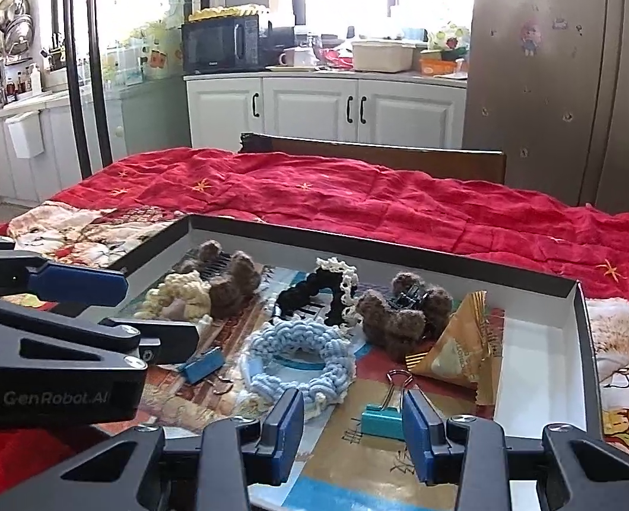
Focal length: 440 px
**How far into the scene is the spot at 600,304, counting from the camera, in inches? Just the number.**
11.5

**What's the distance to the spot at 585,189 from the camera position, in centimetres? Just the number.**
114.2

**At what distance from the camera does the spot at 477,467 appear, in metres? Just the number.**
0.069

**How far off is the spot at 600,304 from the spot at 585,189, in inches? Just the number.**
41.9

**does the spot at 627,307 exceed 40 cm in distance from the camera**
No.

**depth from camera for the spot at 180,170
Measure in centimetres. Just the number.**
59.1

